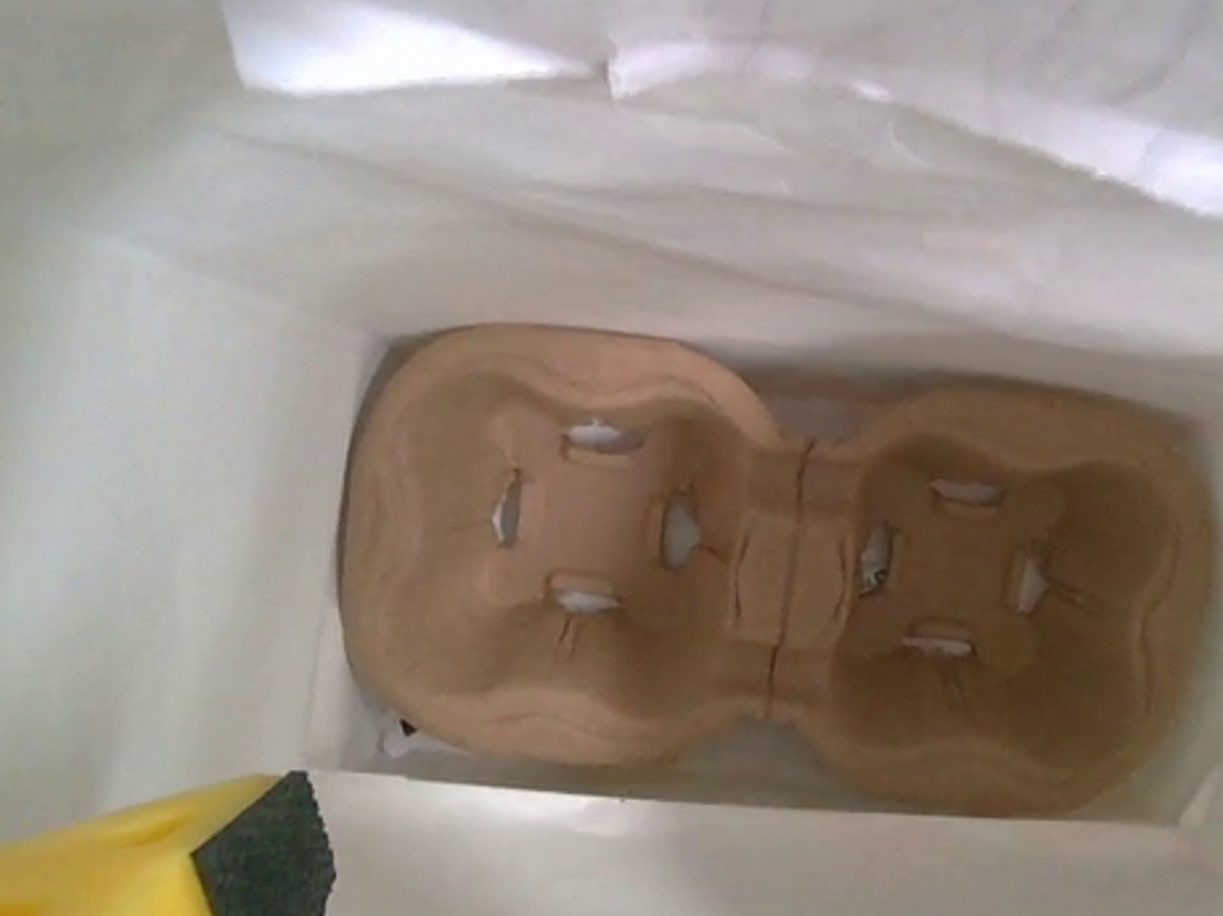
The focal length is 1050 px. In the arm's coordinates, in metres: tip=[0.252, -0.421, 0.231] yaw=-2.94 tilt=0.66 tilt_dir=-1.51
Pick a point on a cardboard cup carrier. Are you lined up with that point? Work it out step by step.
Cardboard cup carrier: at (776, 573)
Where the gripper would land if lowered straight down: (707, 716)
Gap right in the image ≈ 0.016 m
Gap up in the image ≈ 0.035 m
Image right, in the arm's axes = (cos(yaw), sin(yaw)) = (cos(-2.94), sin(-2.94)) = (-0.980, -0.200)
Image up, in the arm's axes = (-sin(yaw), cos(yaw)) = (0.200, -0.980)
Move = gap right × image right + gap up × image up = 0.016 × (-0.980, -0.200) + 0.035 × (0.200, -0.980) = (-0.009, -0.038) m
Target = tip + move = (0.252, -0.421) + (-0.009, -0.038) = (0.243, -0.459) m
Length of the move = √((-0.009)² + (-0.038)²) = 0.039 m
Lined up (within 0.02 m)? 0.039 ≥ 0.02, so no
